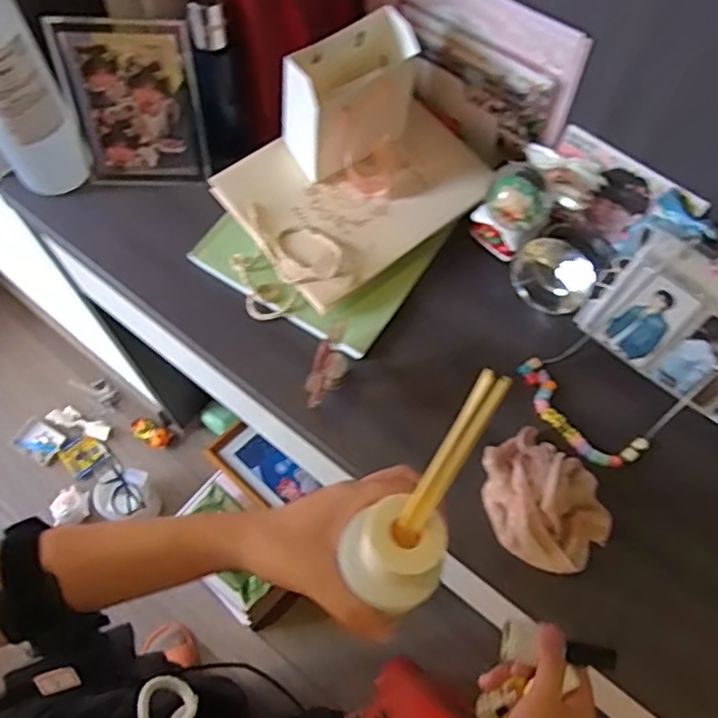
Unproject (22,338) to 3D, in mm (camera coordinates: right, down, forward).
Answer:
(-781, -47, 1530)

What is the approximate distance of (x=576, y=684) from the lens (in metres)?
0.449

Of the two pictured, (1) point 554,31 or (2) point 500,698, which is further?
(1) point 554,31

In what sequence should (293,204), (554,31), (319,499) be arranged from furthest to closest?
(293,204)
(554,31)
(319,499)

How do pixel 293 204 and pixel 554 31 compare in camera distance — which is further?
pixel 293 204

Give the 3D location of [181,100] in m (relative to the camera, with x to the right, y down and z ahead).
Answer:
(-0.173, -0.253, 0.647)

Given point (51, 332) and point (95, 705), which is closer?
point (95, 705)

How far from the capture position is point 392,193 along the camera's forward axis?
0.677 meters

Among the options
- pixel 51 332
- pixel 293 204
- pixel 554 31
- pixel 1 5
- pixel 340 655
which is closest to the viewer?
pixel 1 5

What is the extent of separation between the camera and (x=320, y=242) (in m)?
0.633

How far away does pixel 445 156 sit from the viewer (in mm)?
743

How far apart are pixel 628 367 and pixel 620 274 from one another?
91mm

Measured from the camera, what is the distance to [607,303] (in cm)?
59.6

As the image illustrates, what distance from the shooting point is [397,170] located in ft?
2.223

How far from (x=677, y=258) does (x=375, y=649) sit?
94.9 cm

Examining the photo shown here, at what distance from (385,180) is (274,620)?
902 mm

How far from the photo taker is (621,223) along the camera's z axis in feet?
2.129

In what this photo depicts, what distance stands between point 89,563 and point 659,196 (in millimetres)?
566

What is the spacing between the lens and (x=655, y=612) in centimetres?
64.6

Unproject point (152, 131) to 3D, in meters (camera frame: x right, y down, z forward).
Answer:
(-0.208, -0.228, 0.664)

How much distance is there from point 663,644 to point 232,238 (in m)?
0.587

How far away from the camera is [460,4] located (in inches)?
24.19

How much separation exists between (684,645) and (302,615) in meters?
0.788
